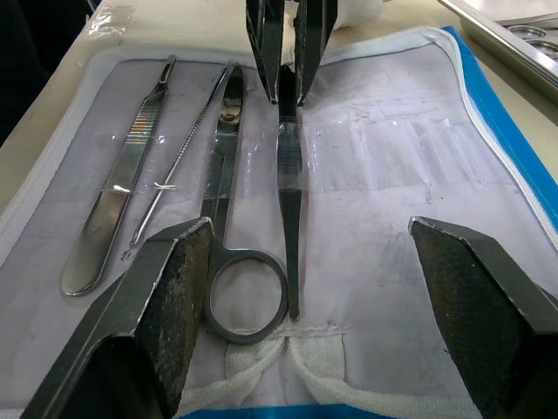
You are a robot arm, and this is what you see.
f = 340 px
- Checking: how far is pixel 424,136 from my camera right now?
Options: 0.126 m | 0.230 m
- 0.126 m
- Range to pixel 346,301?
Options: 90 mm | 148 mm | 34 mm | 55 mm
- 90 mm
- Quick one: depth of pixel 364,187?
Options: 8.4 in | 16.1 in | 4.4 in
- 4.4 in
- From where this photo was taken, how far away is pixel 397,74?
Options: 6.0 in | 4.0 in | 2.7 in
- 6.0 in
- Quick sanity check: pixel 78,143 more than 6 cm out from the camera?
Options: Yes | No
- Yes
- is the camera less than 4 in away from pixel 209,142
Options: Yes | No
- No
